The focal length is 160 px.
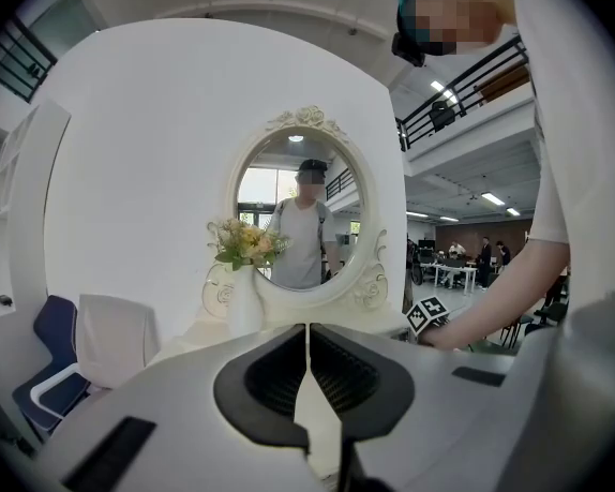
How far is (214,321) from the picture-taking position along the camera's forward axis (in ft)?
1.444

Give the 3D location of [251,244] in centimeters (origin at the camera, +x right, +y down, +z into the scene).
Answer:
(-13.3, -0.3, 37.0)

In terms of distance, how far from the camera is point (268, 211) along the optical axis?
53.4 cm

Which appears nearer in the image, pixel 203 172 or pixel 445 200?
pixel 203 172

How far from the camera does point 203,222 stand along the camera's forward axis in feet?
1.438

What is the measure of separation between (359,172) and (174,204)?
644 mm

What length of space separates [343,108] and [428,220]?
5657 millimetres

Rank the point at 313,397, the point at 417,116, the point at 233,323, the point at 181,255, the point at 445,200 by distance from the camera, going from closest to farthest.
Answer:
the point at 313,397 → the point at 233,323 → the point at 181,255 → the point at 417,116 → the point at 445,200

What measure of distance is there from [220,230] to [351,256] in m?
0.437

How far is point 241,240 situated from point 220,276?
180 millimetres

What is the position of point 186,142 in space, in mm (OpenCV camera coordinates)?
(-402, -351, 412)

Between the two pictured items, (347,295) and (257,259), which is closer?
(257,259)

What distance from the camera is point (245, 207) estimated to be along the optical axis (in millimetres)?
499

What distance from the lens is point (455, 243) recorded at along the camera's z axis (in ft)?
14.334

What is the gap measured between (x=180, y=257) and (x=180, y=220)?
0.383ft

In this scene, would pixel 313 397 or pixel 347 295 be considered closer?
pixel 313 397

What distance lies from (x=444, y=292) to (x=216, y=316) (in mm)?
5970

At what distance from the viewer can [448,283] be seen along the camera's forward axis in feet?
14.572

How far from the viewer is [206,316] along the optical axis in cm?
43.8

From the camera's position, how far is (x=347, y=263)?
57.3cm

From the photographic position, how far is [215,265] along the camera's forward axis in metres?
0.450

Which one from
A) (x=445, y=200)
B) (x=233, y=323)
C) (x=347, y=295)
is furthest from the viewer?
(x=445, y=200)

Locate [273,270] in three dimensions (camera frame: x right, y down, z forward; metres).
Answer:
(-0.112, 0.082, 0.527)
